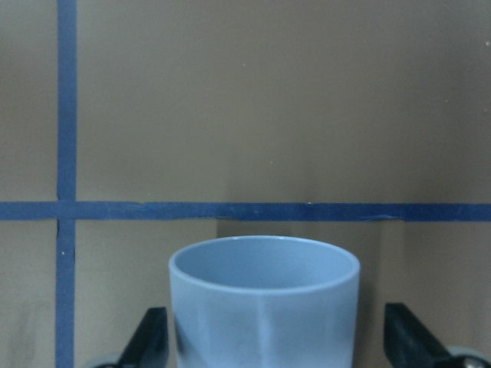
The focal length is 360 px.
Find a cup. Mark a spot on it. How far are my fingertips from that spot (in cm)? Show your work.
Where the fingertips would meet: pixel (273, 313), depth ≈ 16.0 cm
Cup: pixel (261, 300), depth ≈ 12.3 cm
Ahead = object depth - fingertip depth = 12.3 - 16.0 = -3.7 cm
Right of the fingertips ≈ -0.7 cm
Down from the fingertips ≈ -1.8 cm
Total distance = √(ahead² + right² + down²) = √((-3.7)² + (-0.7)² + (-1.8)²) = 4.2 cm
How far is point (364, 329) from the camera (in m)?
0.198
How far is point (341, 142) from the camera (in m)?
0.196
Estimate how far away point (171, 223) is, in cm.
19.5
